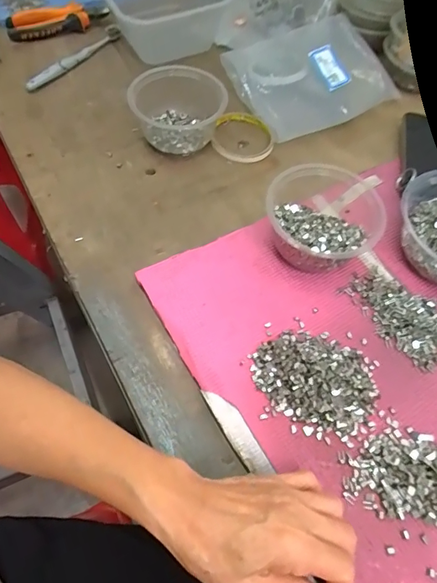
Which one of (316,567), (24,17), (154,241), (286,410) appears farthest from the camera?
(24,17)

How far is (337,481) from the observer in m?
0.35

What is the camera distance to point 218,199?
514 millimetres

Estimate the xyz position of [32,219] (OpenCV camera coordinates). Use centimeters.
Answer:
(-47.0, -18.1, 109.8)

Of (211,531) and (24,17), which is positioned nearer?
(211,531)

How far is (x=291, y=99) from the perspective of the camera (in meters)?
0.59

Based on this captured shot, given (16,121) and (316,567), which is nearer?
(316,567)

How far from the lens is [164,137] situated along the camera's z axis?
0.54 meters

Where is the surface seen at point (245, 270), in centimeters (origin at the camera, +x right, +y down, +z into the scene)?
(2.8, -2.1, 44.8)

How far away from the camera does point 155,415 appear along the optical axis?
38.2cm

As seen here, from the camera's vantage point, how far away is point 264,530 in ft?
0.86

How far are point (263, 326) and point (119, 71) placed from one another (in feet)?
1.48

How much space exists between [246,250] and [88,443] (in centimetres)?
25.1

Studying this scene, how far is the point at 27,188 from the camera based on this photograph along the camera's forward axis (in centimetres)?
49.8

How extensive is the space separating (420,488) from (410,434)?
43mm

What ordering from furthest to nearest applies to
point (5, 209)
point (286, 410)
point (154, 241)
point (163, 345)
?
point (5, 209), point (154, 241), point (163, 345), point (286, 410)

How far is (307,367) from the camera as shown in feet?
1.24

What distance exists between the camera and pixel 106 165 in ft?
1.73

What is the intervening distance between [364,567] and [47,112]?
60.1 centimetres

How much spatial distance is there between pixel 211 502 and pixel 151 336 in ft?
0.59

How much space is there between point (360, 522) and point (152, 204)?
1.219 ft

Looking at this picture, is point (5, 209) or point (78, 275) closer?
point (78, 275)

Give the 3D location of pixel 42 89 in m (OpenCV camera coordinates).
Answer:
(-0.236, -0.270, 0.582)
